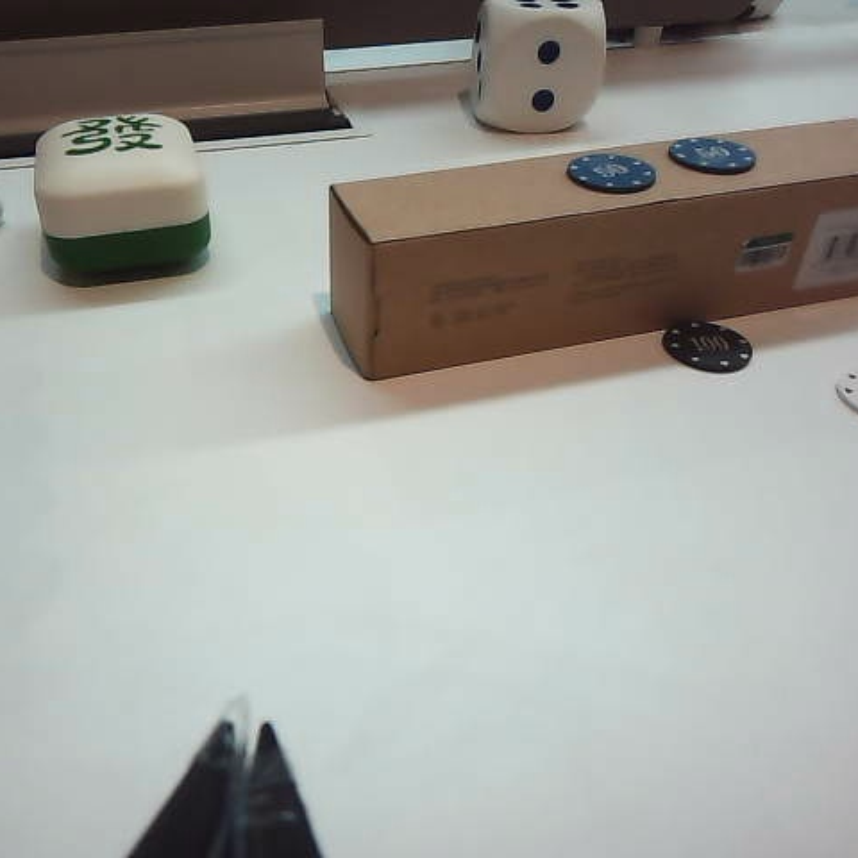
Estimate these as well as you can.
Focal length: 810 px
Does moving the box @ column 592, row 269 to the image centre require decreasing its x-coordinate?
yes
With col = 1 - int(2 * x / width), which index would the box @ column 592, row 269 get, column 1 or column 0?
column 0
If the gripper is at the image centre, which way, left or right, must it move in the image to get away from the white-and-green mahjong-tile case @ column 122, row 197?
right
Suppose a fan blew on the white-and-green mahjong-tile case @ column 122, row 197 from the side that faces the centre of the picture. Which way would it get pushed, right or left?
left
